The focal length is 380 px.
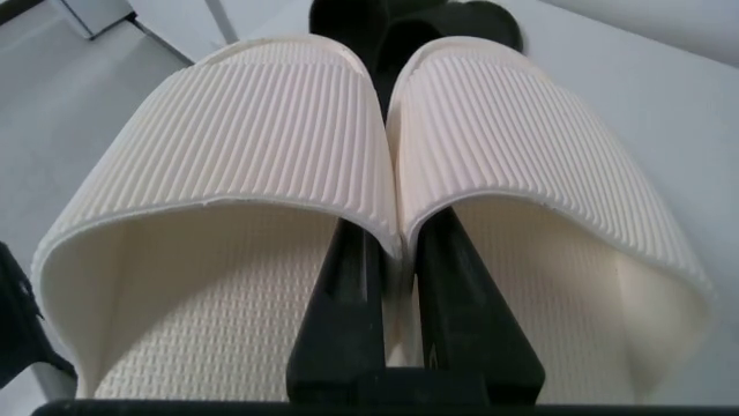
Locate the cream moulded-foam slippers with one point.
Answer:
[277, 139]

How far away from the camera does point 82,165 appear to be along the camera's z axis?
1.221m
